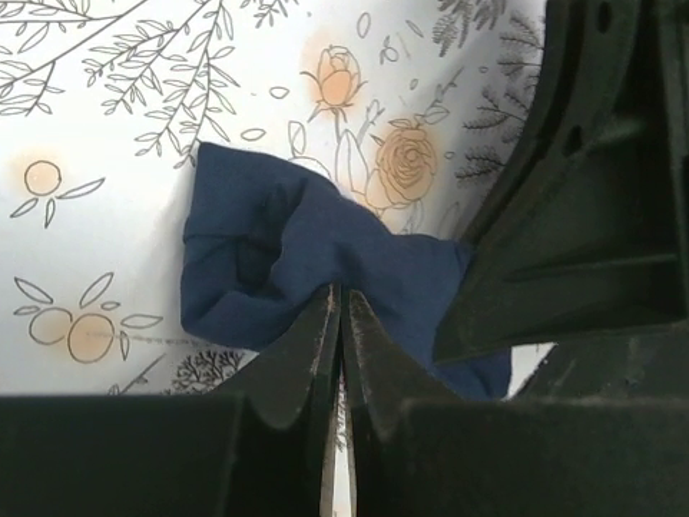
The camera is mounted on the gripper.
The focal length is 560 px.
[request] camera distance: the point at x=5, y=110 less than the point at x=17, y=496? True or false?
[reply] false
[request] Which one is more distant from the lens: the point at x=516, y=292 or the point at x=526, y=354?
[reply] That would be the point at x=526, y=354.
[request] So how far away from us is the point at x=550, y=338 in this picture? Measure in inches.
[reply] I'd say 7.0 in.
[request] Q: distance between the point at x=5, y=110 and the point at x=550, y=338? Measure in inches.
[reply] 6.4 in or so.
